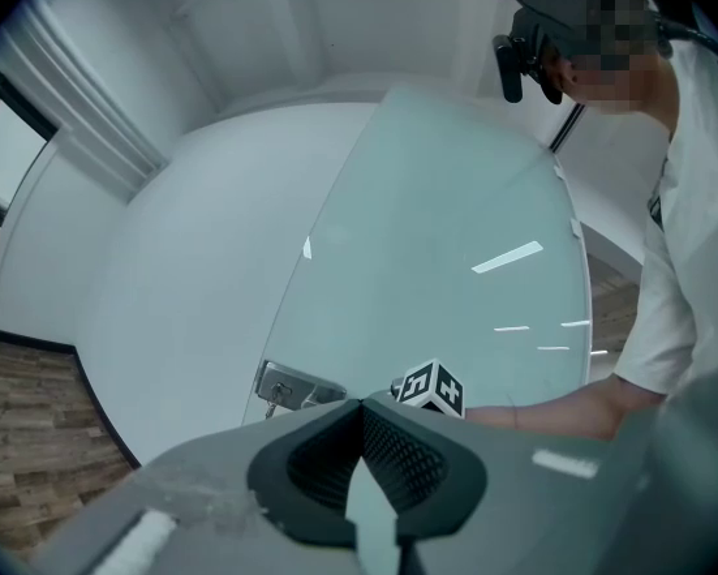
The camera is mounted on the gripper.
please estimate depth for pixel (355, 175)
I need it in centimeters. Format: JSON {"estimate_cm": 62.3}
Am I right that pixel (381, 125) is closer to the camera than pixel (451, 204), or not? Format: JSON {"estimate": false}
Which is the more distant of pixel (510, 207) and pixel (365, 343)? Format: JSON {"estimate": "pixel (510, 207)"}
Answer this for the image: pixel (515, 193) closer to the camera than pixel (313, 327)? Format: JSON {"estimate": false}
